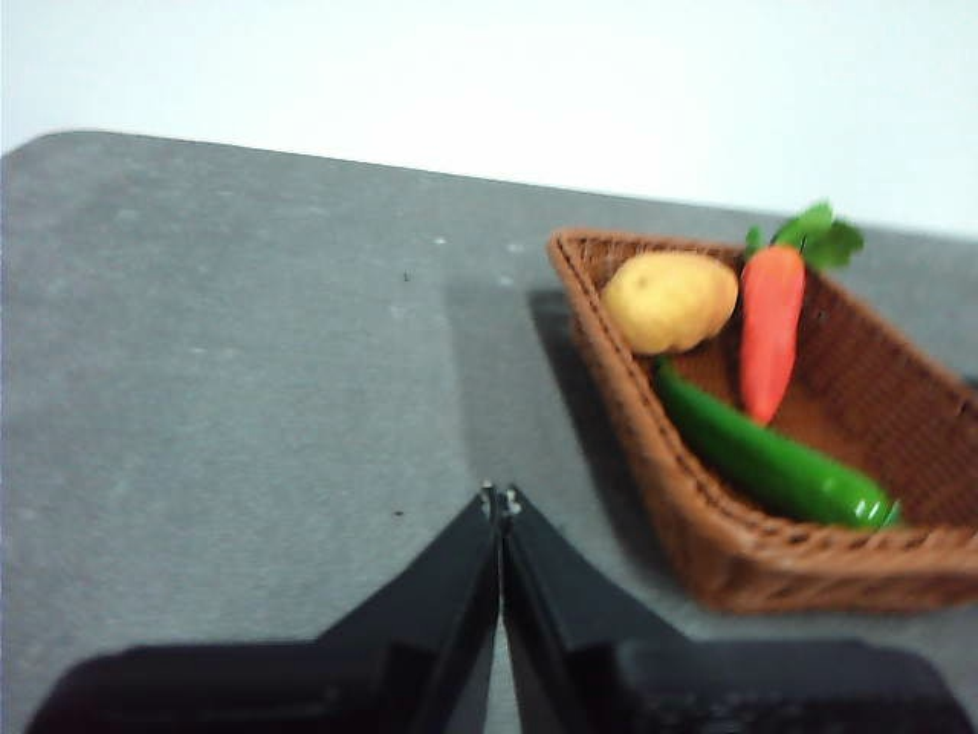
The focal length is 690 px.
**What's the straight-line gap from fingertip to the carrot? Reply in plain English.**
Measured at the fingertips, my distance to the carrot is 32.2 cm.

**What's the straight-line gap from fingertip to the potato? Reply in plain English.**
Measured at the fingertips, my distance to the potato is 30.0 cm.

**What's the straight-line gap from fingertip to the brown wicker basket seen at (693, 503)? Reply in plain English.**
Measured at the fingertips, my distance to the brown wicker basket is 13.6 cm.

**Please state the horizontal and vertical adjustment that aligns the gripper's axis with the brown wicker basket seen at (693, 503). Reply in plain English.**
To line the gripper up with the brown wicker basket seen at (693, 503) in its own frame, it should move 6.9 cm to the right and 6.0 cm down.

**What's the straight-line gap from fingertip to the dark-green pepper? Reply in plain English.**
Measured at the fingertips, my distance to the dark-green pepper is 22.5 cm.

